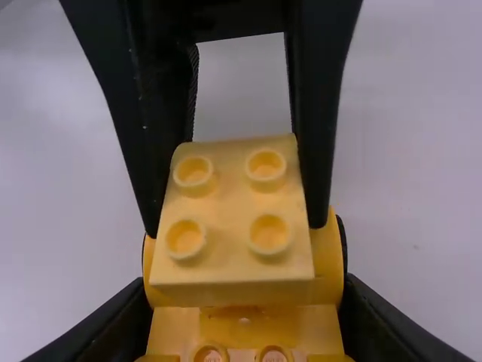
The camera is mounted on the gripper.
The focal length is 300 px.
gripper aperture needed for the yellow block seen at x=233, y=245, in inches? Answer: Looks like 1.3in.
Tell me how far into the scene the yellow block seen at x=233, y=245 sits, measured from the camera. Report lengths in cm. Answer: Close to 6.3cm.
